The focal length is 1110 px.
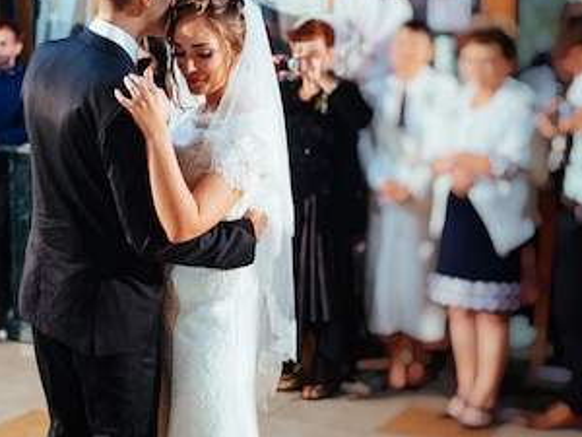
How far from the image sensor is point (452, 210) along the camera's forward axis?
421 cm

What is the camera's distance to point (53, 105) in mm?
2132

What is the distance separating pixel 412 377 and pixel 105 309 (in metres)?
2.66

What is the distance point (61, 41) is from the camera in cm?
223

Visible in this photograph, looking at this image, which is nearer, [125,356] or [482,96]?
[125,356]

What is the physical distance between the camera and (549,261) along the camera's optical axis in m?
4.64

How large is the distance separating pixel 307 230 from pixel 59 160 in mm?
2390

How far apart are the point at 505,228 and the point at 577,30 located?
76cm

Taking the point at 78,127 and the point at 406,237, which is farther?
the point at 406,237

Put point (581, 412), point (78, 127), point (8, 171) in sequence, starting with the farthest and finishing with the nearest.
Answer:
point (8, 171) > point (581, 412) > point (78, 127)

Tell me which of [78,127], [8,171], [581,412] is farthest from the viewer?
[8,171]

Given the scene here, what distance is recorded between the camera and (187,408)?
2317mm

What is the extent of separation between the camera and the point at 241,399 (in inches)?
93.1

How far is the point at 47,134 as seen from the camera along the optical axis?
215 centimetres

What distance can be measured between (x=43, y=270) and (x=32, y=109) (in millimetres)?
332

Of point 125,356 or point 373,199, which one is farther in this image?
point 373,199

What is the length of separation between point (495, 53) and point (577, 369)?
3.82 ft

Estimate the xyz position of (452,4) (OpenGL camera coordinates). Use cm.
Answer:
(69, 92, -485)

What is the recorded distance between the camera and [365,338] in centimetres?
500

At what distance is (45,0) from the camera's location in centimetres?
588

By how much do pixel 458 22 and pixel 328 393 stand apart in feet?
5.50

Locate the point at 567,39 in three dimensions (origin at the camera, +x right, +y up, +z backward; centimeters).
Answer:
(107, 70, -444)

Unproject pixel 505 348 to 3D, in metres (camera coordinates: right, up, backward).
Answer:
(0.78, -0.47, -4.21)
